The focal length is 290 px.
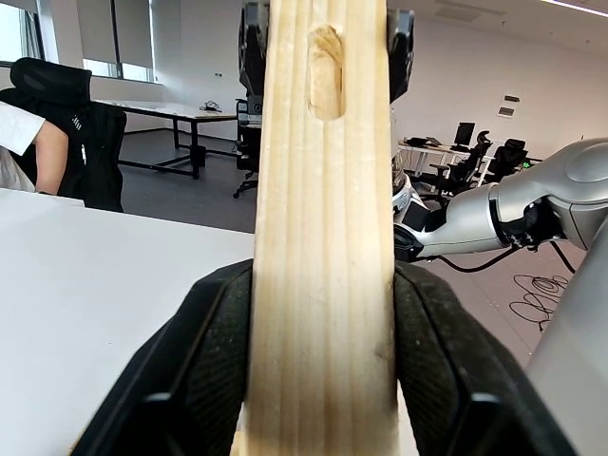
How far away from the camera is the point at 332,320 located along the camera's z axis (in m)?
0.078

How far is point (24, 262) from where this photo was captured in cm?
47.2

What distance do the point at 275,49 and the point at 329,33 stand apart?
0.019m

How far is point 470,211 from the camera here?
1.141 feet

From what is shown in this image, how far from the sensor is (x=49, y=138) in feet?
2.899

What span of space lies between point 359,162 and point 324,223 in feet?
0.072

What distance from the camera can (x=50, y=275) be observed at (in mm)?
456

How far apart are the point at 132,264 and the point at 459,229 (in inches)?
20.90

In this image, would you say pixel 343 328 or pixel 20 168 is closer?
pixel 343 328

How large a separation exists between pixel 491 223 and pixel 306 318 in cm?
33.2

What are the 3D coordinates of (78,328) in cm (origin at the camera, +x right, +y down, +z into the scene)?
(-30.6, 10.6, 37.6)

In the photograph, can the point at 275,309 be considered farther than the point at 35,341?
No

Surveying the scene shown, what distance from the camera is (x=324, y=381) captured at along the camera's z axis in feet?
0.247

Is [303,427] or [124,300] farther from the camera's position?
[124,300]

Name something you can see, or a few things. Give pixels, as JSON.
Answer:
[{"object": "long desk", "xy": [177, 110]}]

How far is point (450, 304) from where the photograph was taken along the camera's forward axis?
0.066m

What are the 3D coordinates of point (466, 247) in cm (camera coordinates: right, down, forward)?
(19.1, 0.1, 36.0)

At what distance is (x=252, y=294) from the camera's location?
8.0cm
